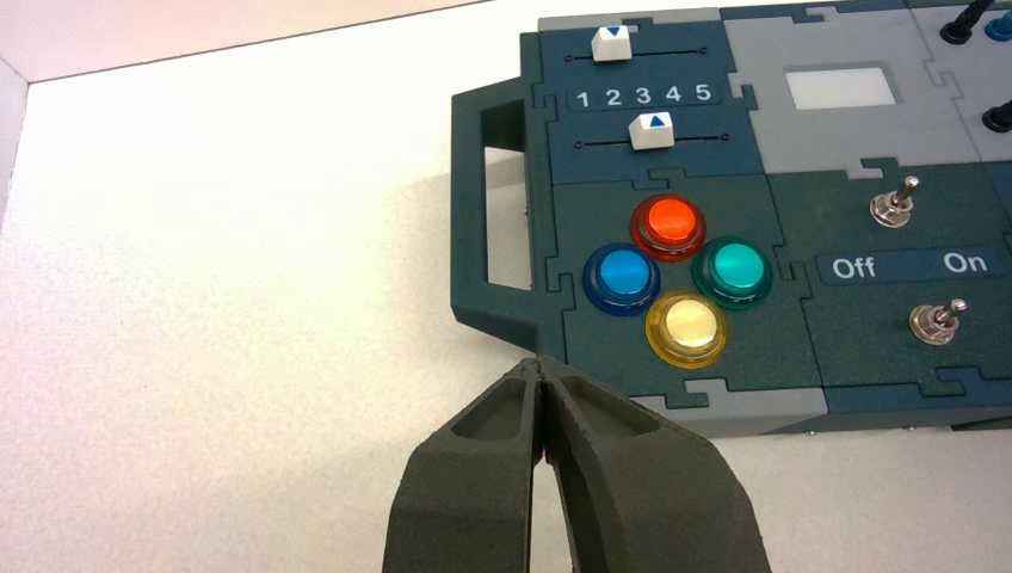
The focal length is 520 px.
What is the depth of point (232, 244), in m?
0.34
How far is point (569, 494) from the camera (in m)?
0.11
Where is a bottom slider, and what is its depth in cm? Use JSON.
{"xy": [652, 130], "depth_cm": 23.5}
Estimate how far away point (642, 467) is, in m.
0.08
